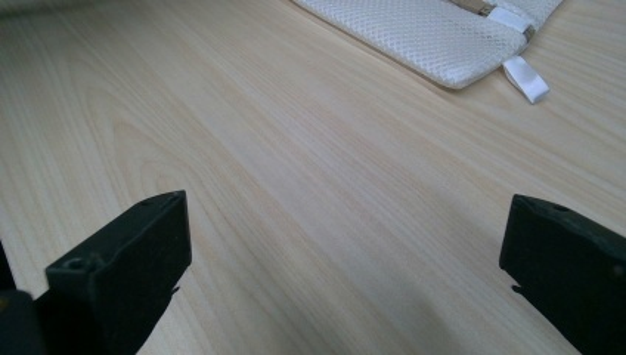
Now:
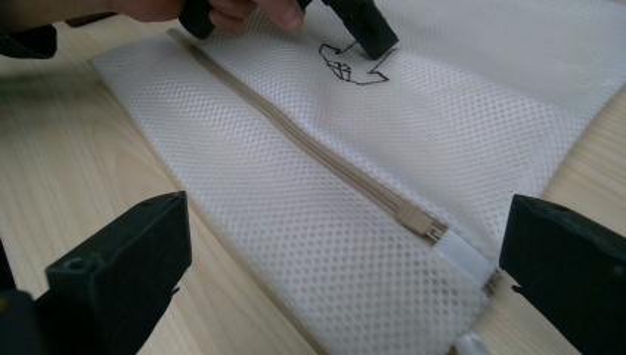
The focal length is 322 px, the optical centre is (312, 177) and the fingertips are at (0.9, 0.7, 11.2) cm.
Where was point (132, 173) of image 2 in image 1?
[130, 144]
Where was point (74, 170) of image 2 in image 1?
[68, 140]
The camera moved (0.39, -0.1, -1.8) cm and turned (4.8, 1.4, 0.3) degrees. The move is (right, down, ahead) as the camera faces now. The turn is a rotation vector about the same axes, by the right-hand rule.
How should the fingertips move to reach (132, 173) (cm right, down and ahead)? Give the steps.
In image 1: (130, 144)
Lens distortion: small
Corrected for the turn = (130, 144) rotated by (-4.8, -1.4, -0.3) degrees = (120, 172)
Shift in x = 120 − 132 = -12 px
Pixels from centre = 120 − 312 = -192 px
Depth = (focal length × move right − pixels from centre × move ahead) ÷ shift = (322 × 0.39 − (-192) × (-1.8)) ÷ (-12) = (125.58 − 345.6) ÷ (-12) = -220.02 ÷ (-12) = 18.3 cm
Right of the camera = (x − centre x) × depth ÷ focal length = (132 − 312) × 18.3 ÷ 322 = -10.2 cm
Down from the camera = (y − centre y) × depth ÷ focal length = (173 − 177) × 18.3 ÷ 322 = -0.2 cm
From the fingertips = (right, down, depth) − fingertips = (-10.2, -0.2, 18.3) − (0.9, 0.7, 11.2) = (-11.1, -0.9, 7.1) cm
Between the fingers? no
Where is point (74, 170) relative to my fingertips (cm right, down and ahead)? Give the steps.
In image 1: (68, 140)
Lens distortion: small
Corrected for the turn = (68, 140) rotated by (-4.8, -1.4, -0.3) degrees = (57, 168)
Shift in x = 57 − 74 = -17 px
Pixels from centre = 57 − 312 = -255 px
Depth = (focal length × move right − pixels from centre × move ahead) ÷ shift = (322 × 0.39 − (-255) × (-1.8)) ÷ (-17) = (125.58 − 459) ÷ (-17) = -333.42 ÷ (-17) = 19.6 cm
Right of the camera = (x − centre x) × depth ÷ focal length = (74 − 312) × 19.6 ÷ 322 = -14.5 cm
Down from the camera = (y − centre y) × depth ÷ focal length = (170 − 177) × 19.6 ÷ 322 = -0.4 cm
From the fingertips = (right, down, depth) − fingertips = (-14.5, -0.4, 19.6) − (0.9, 0.7, 11.2) = (-15.4, -1.1, 8.4) cm
Between the fingers? no
